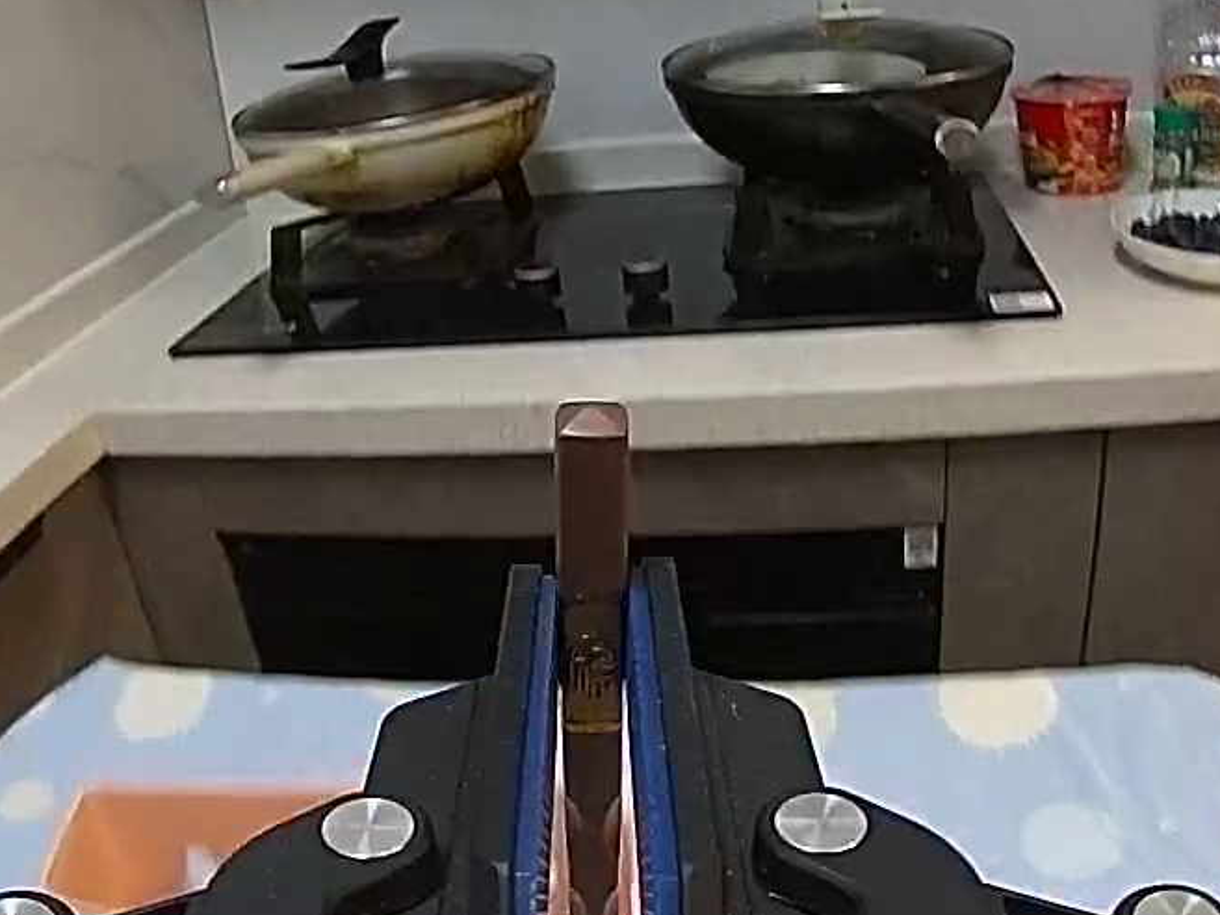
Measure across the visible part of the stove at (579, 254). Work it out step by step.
Real span ≈ 69.9 cm
Edges: (270, 268), (1018, 235)
Span in pixels = √((1018 − 270)² + (268 − 235)²) = 749 px
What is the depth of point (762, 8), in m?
1.261
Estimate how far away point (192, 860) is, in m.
0.340
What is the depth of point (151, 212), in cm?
124.3
